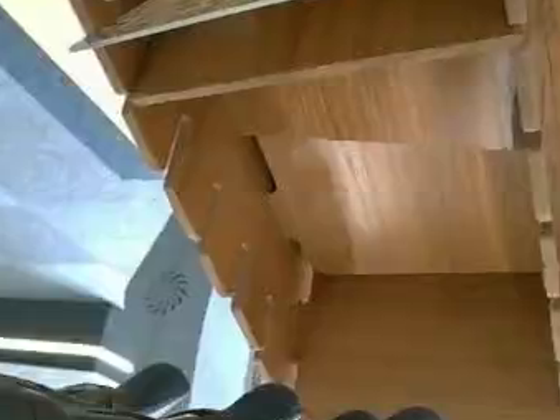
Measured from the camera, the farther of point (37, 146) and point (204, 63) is point (37, 146).
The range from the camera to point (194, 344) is 130.7 cm.
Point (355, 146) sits 23.6 cm from the camera.
